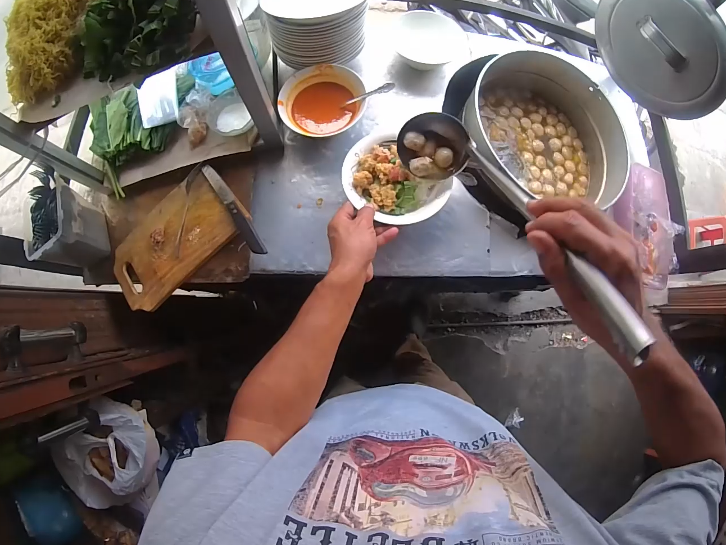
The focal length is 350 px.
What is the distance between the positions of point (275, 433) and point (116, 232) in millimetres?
522

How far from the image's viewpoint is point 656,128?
52.9cm

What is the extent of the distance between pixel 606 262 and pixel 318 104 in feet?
1.717

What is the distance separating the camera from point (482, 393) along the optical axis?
146.1cm

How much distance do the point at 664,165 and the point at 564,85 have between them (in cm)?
29.3

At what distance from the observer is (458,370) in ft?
4.801

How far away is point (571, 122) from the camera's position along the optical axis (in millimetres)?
664

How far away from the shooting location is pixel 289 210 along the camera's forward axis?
1.907 ft

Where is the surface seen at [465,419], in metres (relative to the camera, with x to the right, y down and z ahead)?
(0.139, 0.201, 0.429)

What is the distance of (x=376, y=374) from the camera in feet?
3.897

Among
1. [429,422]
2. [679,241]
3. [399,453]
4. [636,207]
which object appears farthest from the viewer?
[679,241]

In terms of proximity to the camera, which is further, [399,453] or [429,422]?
[429,422]

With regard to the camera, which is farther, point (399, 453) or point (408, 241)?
point (408, 241)

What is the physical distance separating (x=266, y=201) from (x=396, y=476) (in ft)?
1.558

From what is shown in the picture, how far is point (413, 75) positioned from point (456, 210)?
0.295 m

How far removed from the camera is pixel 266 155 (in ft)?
1.937

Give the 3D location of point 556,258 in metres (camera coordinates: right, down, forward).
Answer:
(0.142, -0.011, 0.226)

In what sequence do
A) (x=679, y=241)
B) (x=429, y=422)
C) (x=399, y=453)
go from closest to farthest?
(x=399, y=453) → (x=429, y=422) → (x=679, y=241)

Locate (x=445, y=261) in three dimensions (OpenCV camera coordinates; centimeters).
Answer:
(13.9, -1.9, 57.9)

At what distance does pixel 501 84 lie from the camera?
65.8cm

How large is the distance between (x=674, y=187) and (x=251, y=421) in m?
0.887

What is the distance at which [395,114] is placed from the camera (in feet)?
1.974
